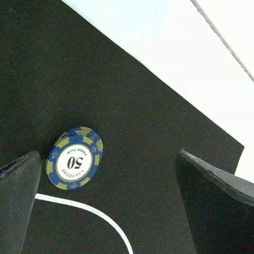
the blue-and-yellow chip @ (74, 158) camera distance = 16.0 cm
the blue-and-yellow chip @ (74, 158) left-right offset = left 2.2 cm
